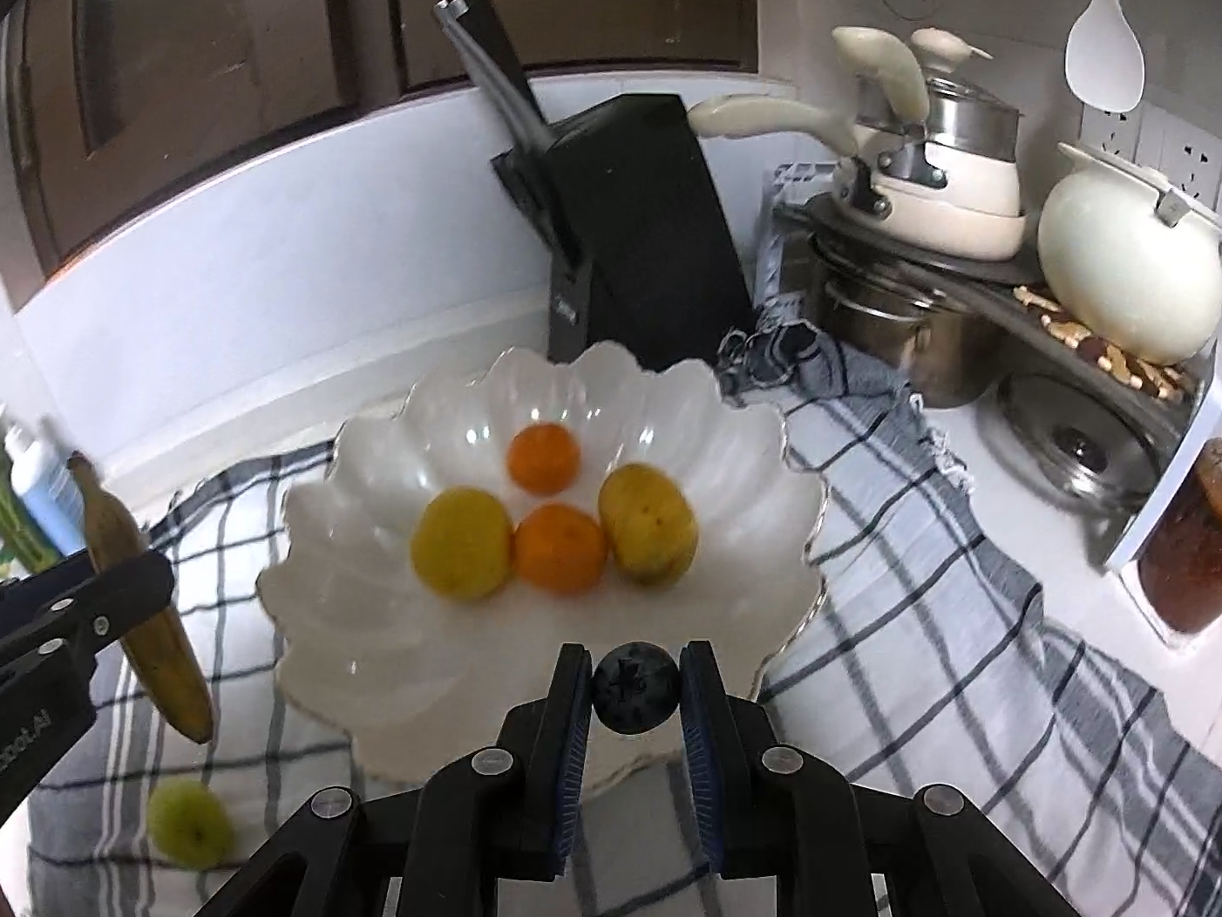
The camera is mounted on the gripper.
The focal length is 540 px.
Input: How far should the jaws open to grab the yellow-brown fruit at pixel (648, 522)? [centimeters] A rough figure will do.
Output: 5 centimeters
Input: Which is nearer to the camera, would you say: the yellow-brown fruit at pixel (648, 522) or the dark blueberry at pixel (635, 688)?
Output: The dark blueberry
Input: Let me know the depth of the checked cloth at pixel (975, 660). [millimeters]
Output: 243 millimeters
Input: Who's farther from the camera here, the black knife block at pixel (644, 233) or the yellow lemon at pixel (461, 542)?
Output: The black knife block
